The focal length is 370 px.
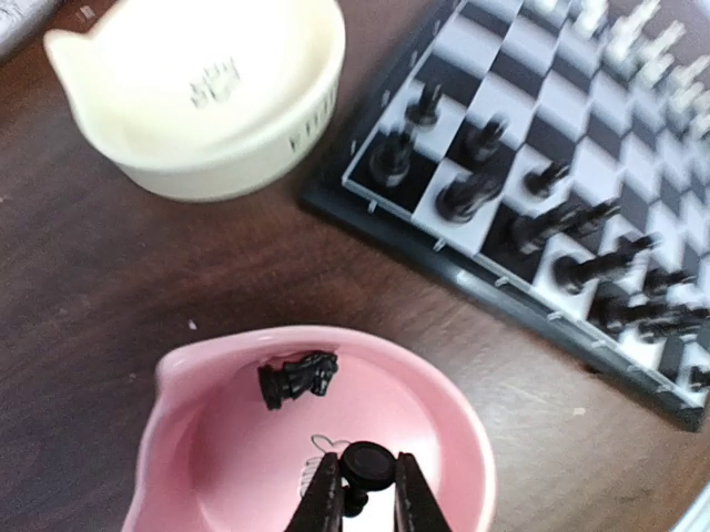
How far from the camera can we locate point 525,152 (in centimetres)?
16.6

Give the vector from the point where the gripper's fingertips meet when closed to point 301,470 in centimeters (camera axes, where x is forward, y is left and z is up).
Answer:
(4.4, 2.7, -2.6)

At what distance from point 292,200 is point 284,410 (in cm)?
9.1

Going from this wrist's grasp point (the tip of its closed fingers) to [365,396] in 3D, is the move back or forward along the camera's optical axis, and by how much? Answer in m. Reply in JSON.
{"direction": "forward", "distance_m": 0.052}

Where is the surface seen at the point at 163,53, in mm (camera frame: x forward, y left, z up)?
(154, 107, 118)

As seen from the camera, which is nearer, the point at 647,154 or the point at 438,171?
the point at 438,171

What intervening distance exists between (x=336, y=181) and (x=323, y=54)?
5.9cm

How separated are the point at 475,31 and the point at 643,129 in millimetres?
128

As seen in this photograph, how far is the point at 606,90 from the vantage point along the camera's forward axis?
18.5 centimetres

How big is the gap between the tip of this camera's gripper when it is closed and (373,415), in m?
0.052

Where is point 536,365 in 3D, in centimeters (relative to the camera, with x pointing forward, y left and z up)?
(16.8, -8.4, -4.4)

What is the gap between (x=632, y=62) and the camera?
197 mm

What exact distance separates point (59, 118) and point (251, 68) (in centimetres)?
12.2

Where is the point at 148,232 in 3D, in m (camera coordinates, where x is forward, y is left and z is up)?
(0.153, 0.101, 0.021)

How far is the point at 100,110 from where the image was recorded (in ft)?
0.432

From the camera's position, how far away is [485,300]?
0.154 m

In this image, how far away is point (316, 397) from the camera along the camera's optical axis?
14.2cm

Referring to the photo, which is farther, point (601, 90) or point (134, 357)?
point (601, 90)

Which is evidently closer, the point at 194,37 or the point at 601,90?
the point at 194,37

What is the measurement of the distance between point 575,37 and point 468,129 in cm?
13.4

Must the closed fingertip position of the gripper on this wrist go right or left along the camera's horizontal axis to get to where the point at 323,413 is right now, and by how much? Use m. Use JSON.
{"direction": "left", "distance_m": 0.018}

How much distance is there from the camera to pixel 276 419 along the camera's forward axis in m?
0.139

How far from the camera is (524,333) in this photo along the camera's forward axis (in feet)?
0.555

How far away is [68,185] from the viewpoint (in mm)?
149

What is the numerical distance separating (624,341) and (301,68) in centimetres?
21.1
